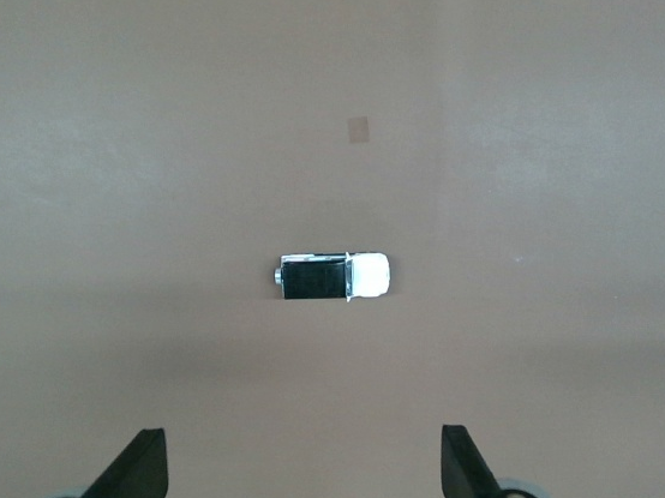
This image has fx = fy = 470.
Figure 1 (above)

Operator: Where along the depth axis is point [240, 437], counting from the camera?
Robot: 58.9 centimetres
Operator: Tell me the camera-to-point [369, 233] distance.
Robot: 56.2 centimetres
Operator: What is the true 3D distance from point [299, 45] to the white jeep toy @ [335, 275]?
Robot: 27.1 centimetres
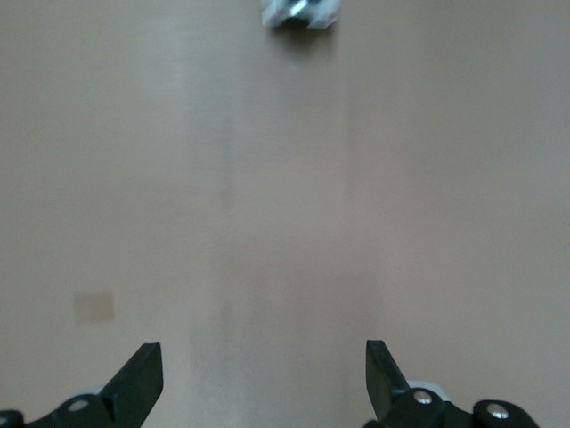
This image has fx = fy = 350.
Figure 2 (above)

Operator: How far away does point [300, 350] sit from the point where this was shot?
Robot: 28.8 centimetres
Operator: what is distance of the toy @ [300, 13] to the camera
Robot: 26.7 centimetres
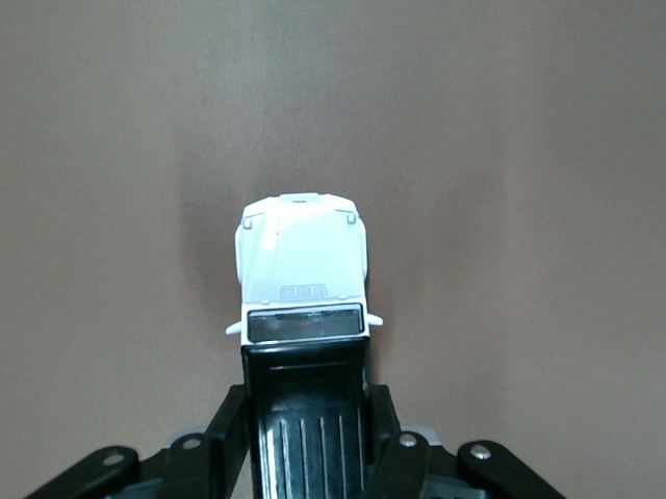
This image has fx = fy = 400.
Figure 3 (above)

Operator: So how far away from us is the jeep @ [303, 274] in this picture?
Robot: 14.4 centimetres
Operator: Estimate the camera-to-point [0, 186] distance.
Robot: 16.9 centimetres
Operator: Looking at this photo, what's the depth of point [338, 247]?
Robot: 14.8 centimetres
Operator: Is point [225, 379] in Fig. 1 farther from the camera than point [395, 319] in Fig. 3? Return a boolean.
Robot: true
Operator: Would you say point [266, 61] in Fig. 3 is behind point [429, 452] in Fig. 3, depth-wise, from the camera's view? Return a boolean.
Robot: true
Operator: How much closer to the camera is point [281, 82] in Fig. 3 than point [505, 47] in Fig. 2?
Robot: 11.9 centimetres
